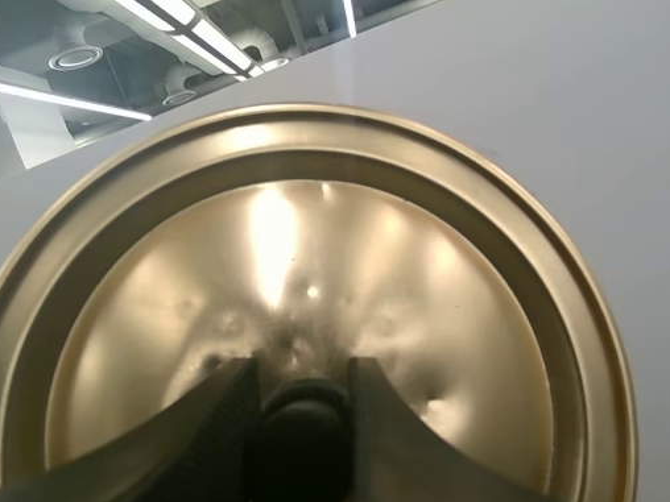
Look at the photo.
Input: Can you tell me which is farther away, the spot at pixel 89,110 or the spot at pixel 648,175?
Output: the spot at pixel 89,110
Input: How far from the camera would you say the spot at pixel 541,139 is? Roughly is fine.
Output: 0.3 m
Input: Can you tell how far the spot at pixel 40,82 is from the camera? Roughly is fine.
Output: 1.9 m
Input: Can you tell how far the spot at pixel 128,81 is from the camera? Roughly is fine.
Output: 2.0 m
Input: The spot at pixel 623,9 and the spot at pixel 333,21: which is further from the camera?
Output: the spot at pixel 333,21
